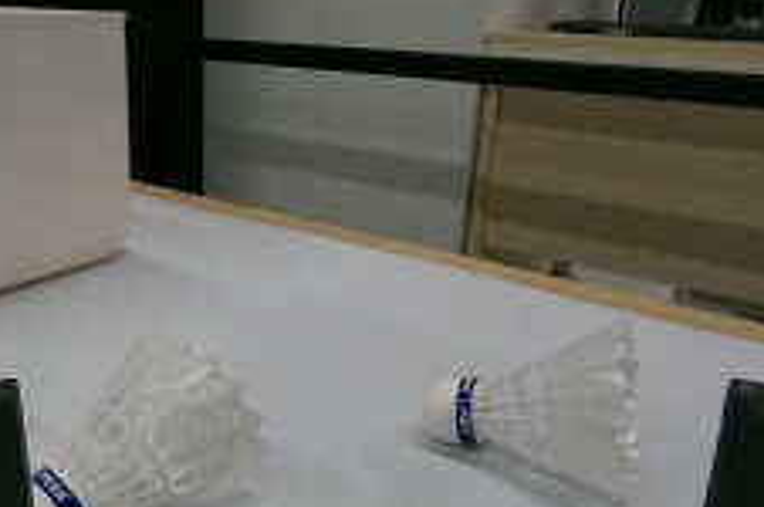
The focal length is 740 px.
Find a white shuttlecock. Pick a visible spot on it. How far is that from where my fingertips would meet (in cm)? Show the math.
Where the fingertips would meet: at (357, 403), depth ≈ 11.2 cm
White shuttlecock: at (552, 414), depth ≈ 24.7 cm
Ahead = object depth - fingertip depth = 24.7 - 11.2 = 13.5 cm
Right of the fingertips ≈ 7.6 cm
Down from the fingertips ≈ 1.2 cm
Total distance = √(ahead² + right² + down²) = √(13.5² + 7.6² + 1.2²) = 15.5 cm
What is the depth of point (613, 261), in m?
1.410
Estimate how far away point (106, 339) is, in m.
0.368
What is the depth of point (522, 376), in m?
0.264
